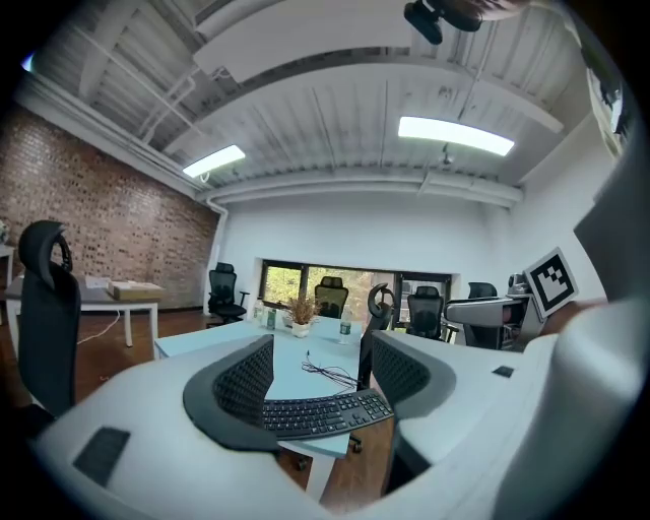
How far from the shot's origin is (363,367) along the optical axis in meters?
0.593

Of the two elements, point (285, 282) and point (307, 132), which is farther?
point (285, 282)

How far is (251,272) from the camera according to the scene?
289.9cm

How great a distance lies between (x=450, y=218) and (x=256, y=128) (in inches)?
133.28

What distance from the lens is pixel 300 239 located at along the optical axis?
2.796 metres

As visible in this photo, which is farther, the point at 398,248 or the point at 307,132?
the point at 398,248

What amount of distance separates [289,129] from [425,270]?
292.6 cm

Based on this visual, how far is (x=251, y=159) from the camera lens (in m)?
2.332

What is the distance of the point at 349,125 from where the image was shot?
159.1 centimetres

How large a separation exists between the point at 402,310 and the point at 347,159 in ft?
8.733

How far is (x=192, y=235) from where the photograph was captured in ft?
8.942

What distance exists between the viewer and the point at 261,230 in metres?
3.012

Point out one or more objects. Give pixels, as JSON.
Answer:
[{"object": "keyboard", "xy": [323, 414]}]

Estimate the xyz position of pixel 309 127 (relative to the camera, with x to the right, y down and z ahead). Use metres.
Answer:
(-0.190, -1.766, 1.681)

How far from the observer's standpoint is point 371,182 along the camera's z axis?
196.9 centimetres

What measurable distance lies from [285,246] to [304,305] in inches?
83.96

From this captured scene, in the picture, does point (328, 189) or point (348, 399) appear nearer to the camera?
point (348, 399)

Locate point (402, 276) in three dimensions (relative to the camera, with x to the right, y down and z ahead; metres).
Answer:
(1.337, 0.300, 2.413)
